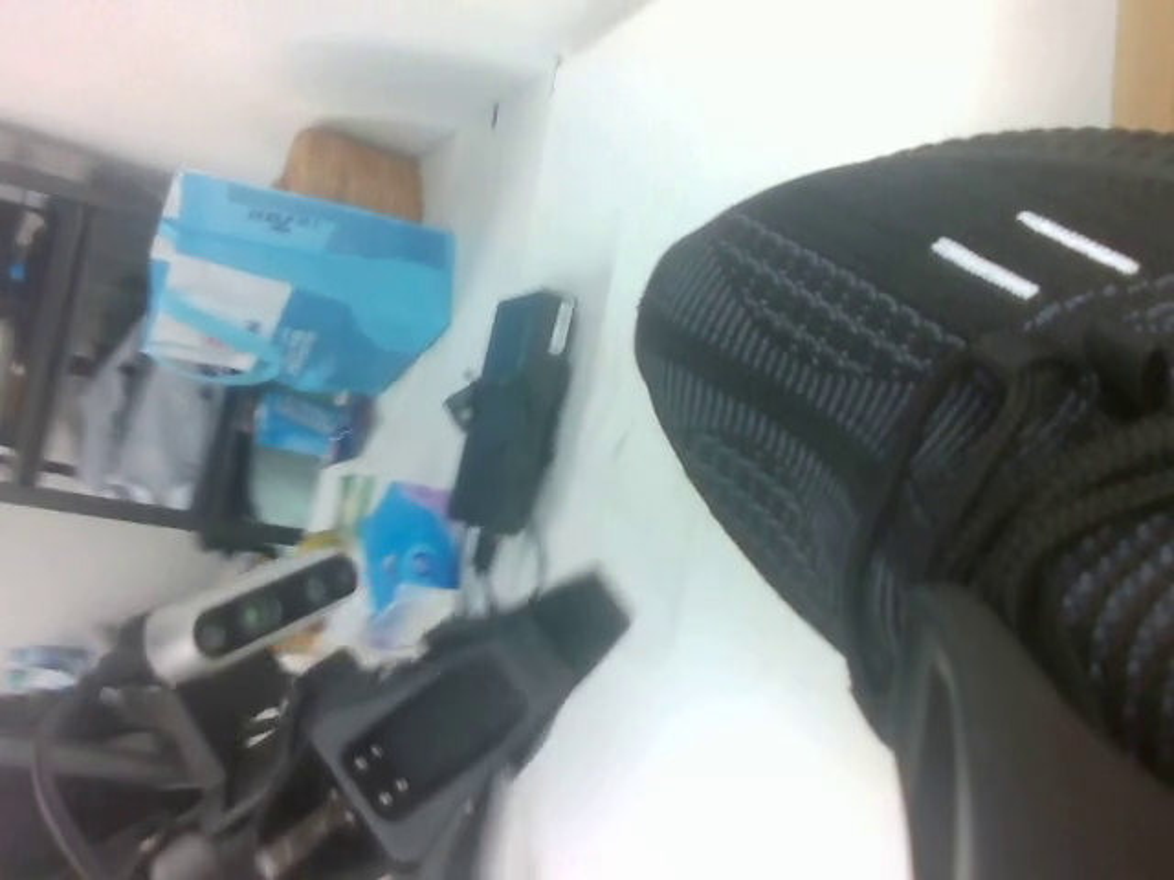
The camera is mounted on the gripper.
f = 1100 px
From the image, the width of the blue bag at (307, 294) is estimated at 8.4 in.
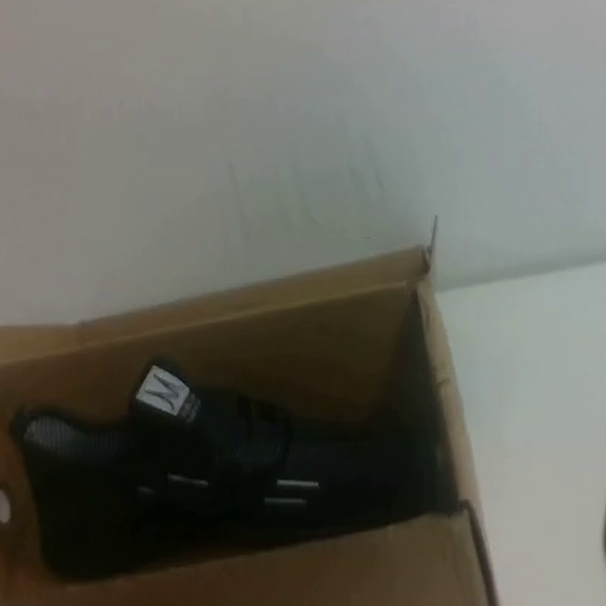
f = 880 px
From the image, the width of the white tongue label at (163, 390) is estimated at 1.1 in.
